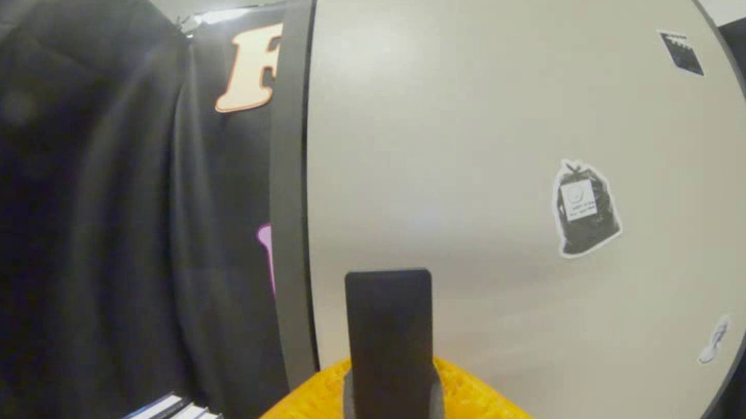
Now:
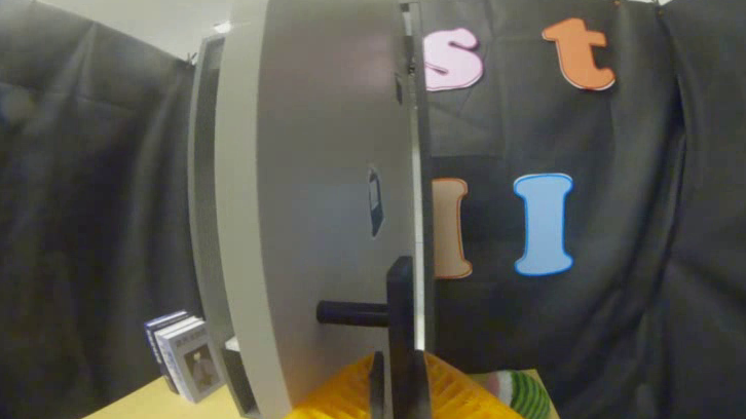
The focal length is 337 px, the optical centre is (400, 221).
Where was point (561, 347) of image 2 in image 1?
hidden
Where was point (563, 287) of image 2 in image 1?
hidden
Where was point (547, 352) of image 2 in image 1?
hidden
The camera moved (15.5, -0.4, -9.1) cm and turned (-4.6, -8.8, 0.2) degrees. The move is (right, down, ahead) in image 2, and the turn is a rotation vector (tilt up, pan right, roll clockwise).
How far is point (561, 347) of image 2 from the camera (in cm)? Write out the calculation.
Match in image 1: hidden, so can't triangulate
Depth ~ 34.4 cm
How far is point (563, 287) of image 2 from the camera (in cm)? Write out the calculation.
Match in image 1: hidden, so can't triangulate
Depth ~ 33.8 cm
